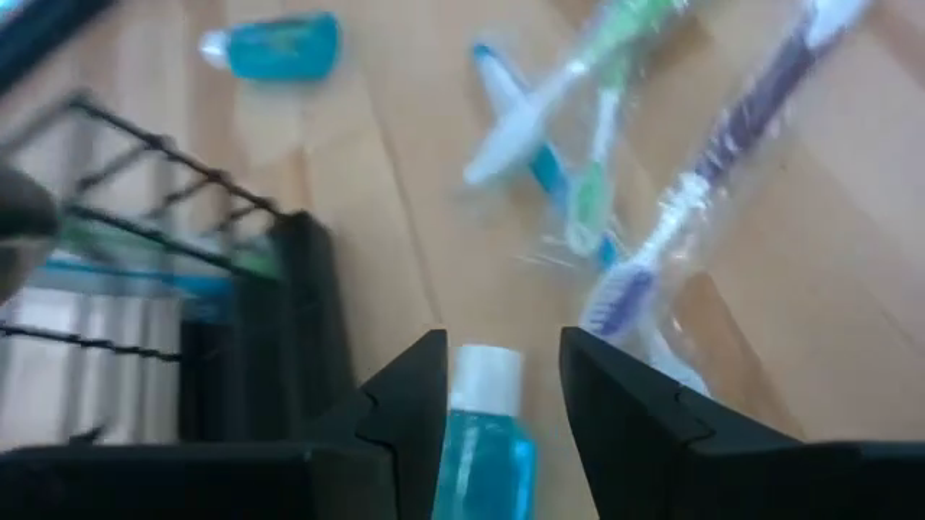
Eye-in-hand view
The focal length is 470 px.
Q: Calculate the gripper-frame translation, excluding approach, that aligns the gripper with the white cap at (489, 366). Report lengths in inches.
A: Left: 0.1in / down: 0.8in
Q: Measure the gap from the fingertips to the toothbrush at (625, 291). Report lengths in inches.
A: 2.0in
